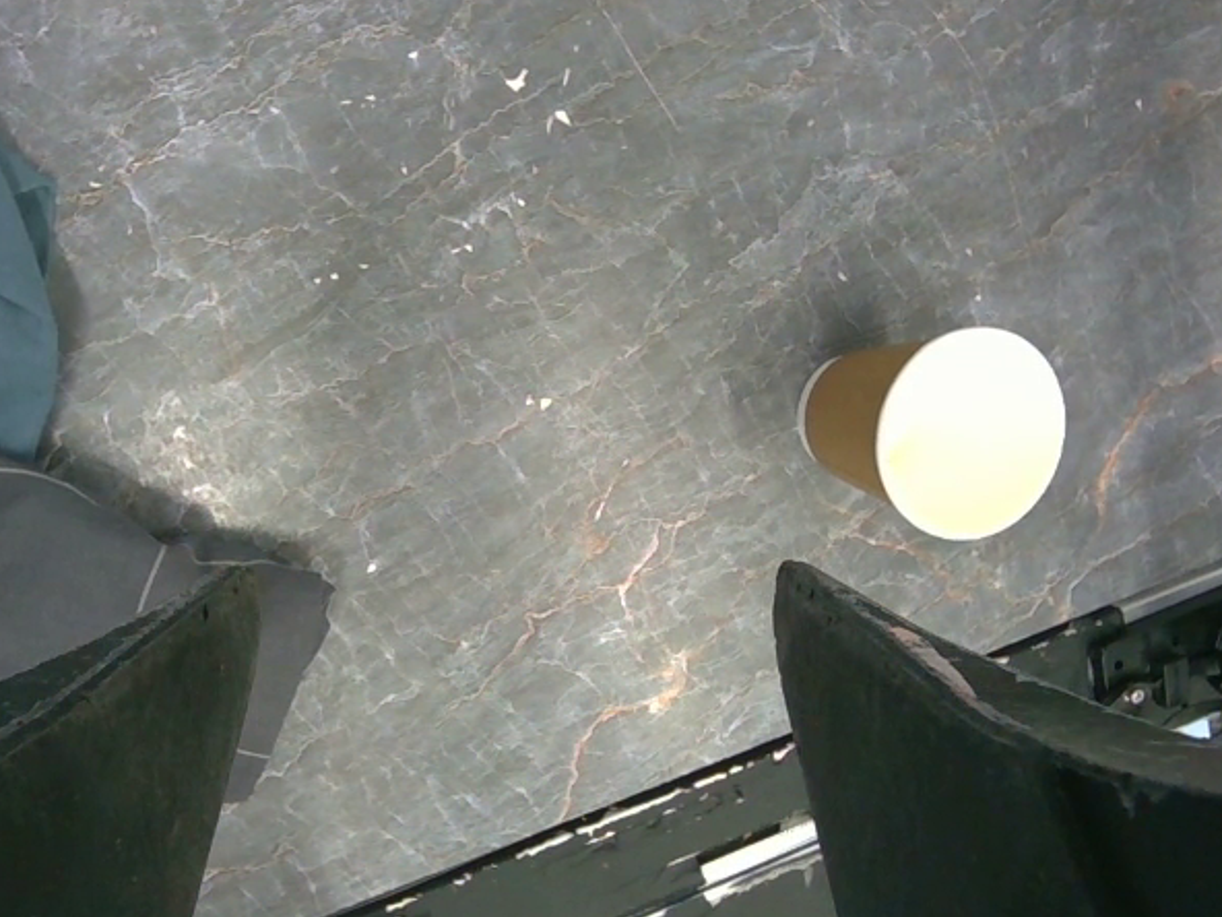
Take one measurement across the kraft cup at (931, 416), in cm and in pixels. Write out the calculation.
True size ≈ 8.4 cm
Opposite edges: (916, 343), (957, 539)
Apparent size = √((957 - 916)² + (539 - 343)²) = 200 px
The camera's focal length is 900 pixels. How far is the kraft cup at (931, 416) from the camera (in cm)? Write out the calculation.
Distance from the camera = focal length · true size / apparent size = 900 · 8.4 / 200 = 37.8 cm
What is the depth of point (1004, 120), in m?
0.447
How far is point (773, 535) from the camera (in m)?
0.455
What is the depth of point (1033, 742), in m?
0.076
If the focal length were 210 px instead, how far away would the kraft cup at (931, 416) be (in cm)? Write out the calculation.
Distance from the camera = focal length · true size / apparent size = 210 · 8.4 / 200 = 8.8 cm
